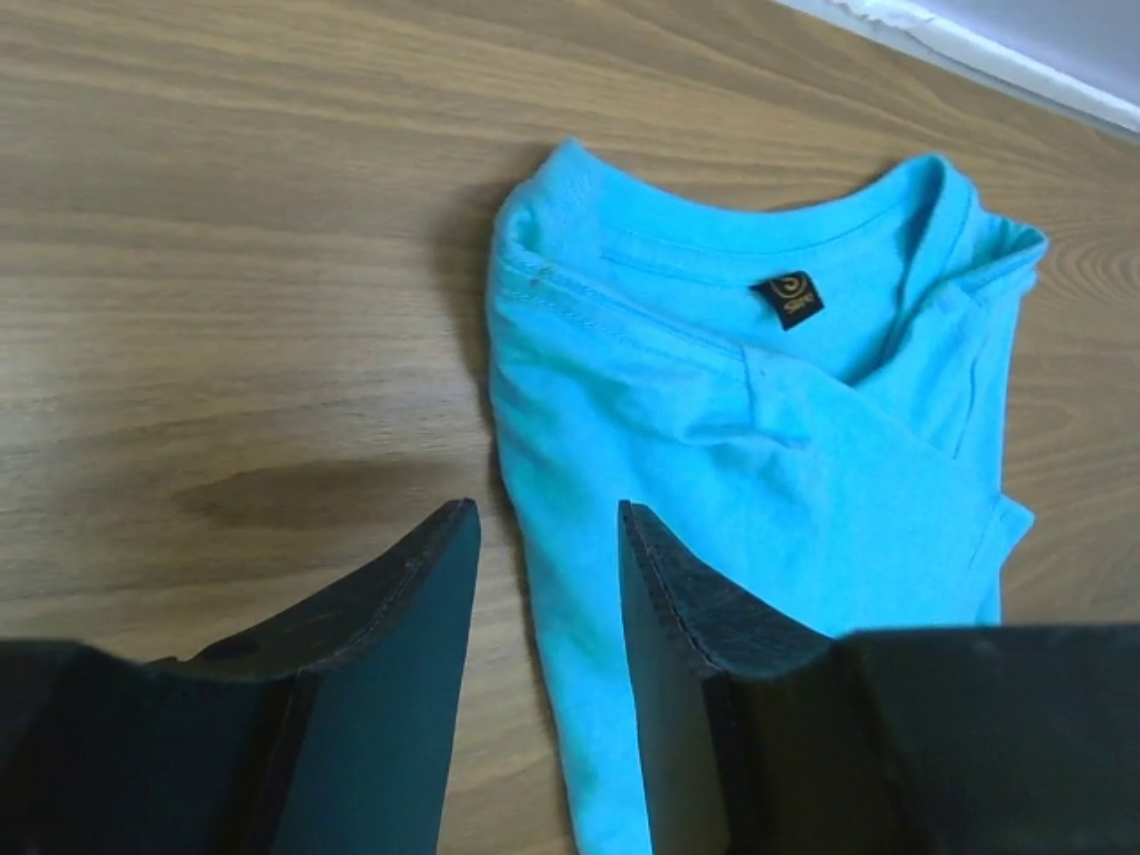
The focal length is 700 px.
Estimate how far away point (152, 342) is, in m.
0.137
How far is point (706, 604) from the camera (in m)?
0.088
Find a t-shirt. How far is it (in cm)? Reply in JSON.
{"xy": [822, 455], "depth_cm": 22.1}
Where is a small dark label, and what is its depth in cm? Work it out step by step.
Position in the image: (789, 293)
Edge pixels: (777, 276), (802, 319)
Apparent size = √((802 − 777)² + (319 − 276)²) = 50 px
Actual size ≈ 1.6 cm
Depth = focal length × actual size / apparent size = 700 × 1.6 / 50 = 22.4 cm
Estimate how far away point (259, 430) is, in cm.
15.0
